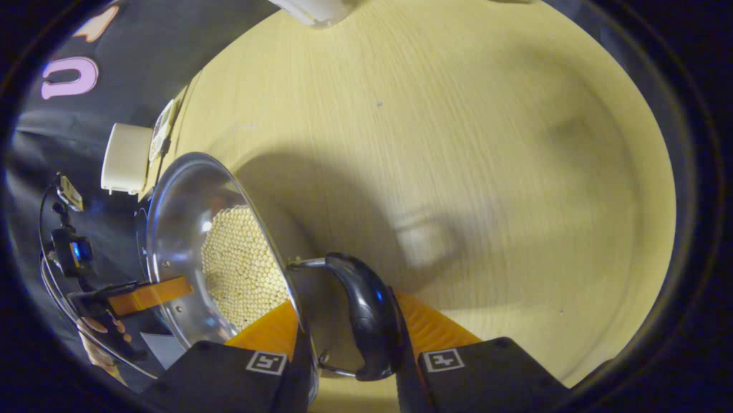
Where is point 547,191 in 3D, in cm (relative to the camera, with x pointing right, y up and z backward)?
(12.0, 1.0, -11.7)

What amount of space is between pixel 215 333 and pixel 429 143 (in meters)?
0.352

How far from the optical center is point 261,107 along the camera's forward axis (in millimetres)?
229

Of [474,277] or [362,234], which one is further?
[362,234]

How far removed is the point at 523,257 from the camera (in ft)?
0.401

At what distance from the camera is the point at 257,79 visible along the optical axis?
24.1 cm

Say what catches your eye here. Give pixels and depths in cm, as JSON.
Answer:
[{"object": "pot", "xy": [185, 218], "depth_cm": 21.5}]

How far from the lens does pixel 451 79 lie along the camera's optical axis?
0.145m

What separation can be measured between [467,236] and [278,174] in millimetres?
176

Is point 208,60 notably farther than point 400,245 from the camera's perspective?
Yes

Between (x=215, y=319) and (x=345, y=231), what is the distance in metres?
0.248

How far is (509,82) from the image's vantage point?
0.411 ft

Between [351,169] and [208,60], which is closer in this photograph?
[351,169]

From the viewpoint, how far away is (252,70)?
0.250 m

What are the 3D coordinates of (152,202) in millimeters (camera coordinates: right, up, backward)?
(-248, 3, -181)

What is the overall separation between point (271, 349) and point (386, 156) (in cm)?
15.4

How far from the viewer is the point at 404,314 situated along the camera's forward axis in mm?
110

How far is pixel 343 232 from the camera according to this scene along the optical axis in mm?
177
